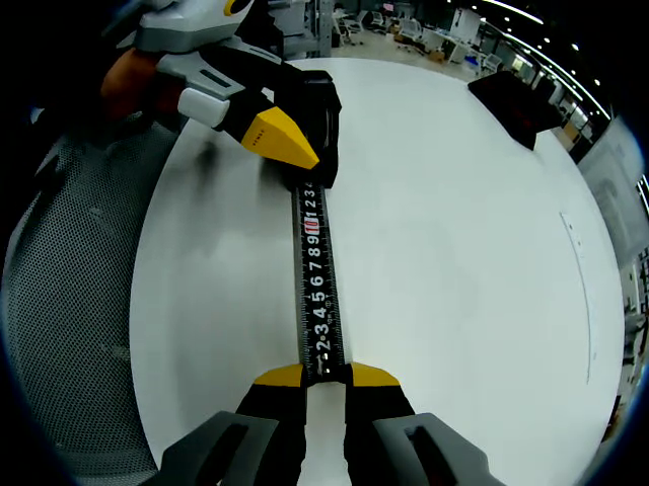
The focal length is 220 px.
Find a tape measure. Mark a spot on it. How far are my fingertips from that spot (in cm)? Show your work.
Where the fingertips would meet: at (334, 353), depth ≈ 12.5 cm
Tape measure: at (320, 331), depth ≈ 11.1 cm
Ahead = object depth - fingertip depth = 11.1 - 12.5 = -1.4 cm
Right of the fingertips ≈ -0.8 cm
Down from the fingertips ≈ -2.1 cm
Straight-line distance = √(ahead² + right² + down²) = √((-1.4)² + (-0.8)² + (-2.1)²) = 2.6 cm
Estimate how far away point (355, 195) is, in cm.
16.8
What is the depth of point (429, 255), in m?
0.150
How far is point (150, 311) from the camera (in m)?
0.130
